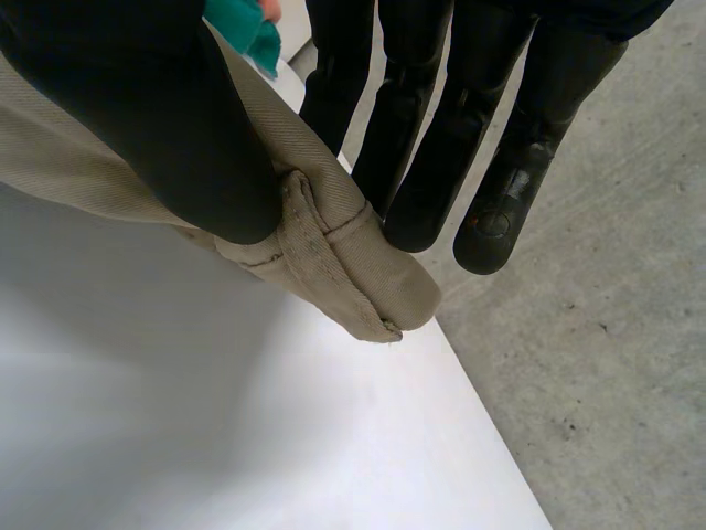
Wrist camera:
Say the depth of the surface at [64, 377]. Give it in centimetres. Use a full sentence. In this image, the depth of the surface at [64, 377] is roughly 17.2 cm.
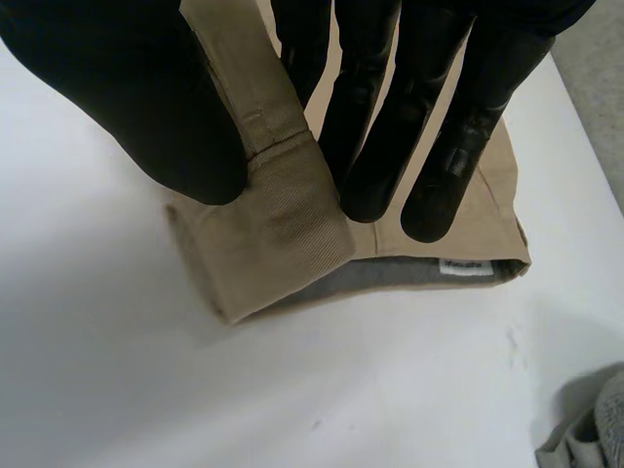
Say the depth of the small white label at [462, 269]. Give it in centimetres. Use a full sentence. In this image, the depth of the small white label at [462, 269] is roughly 32.1 cm.
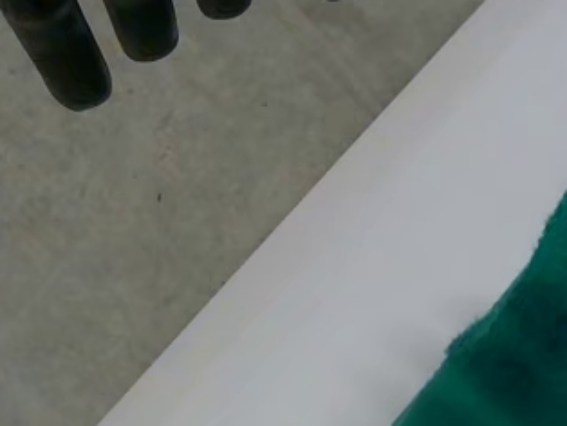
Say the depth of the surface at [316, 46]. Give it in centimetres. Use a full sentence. In this image, the depth of the surface at [316, 46] is roughly 68.7 cm.
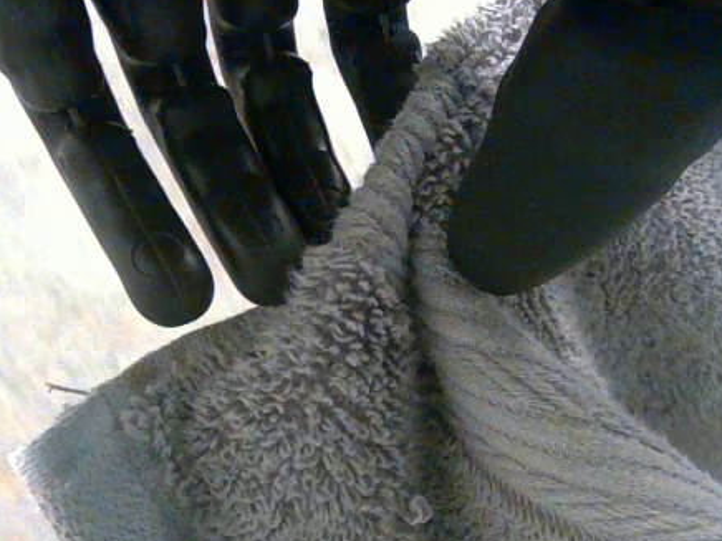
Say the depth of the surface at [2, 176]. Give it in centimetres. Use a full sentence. In this image, the depth of the surface at [2, 176] is roughly 60.0 cm.
